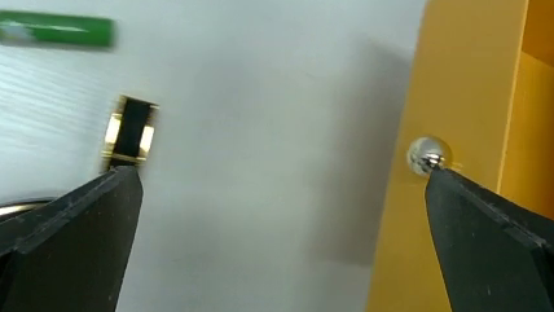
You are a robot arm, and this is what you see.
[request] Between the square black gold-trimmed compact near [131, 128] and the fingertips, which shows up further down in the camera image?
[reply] The fingertips
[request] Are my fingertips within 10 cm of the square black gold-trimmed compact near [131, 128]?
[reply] Nope
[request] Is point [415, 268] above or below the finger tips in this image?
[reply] Below
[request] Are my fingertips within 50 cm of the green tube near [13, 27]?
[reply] Yep
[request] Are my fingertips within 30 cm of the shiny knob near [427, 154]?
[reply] Yep
